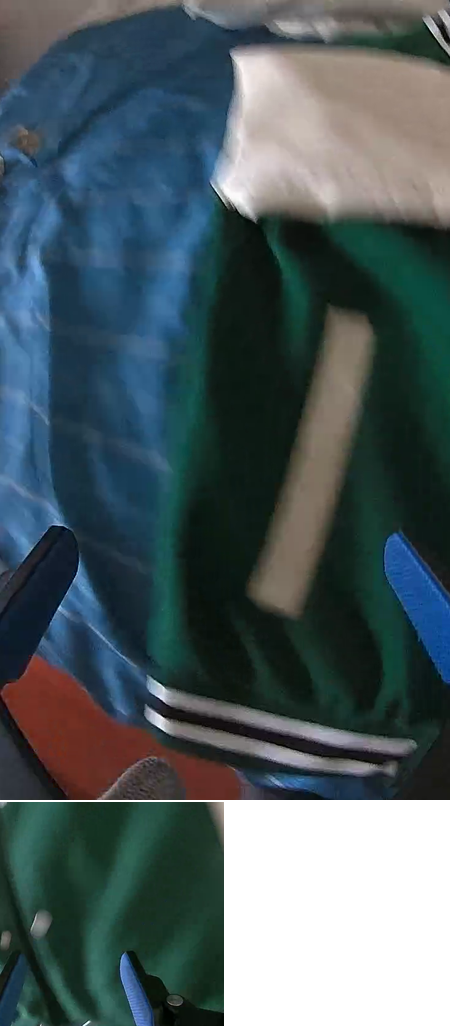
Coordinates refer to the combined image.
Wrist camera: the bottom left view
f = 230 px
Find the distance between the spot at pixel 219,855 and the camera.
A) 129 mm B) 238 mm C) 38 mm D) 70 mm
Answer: A
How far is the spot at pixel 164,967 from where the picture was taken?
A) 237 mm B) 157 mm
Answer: B
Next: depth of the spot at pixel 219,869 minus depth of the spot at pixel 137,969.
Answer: 29 mm
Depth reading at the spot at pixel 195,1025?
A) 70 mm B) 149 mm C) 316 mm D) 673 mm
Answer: A
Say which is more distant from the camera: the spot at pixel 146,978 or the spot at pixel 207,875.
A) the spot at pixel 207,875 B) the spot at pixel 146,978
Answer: A
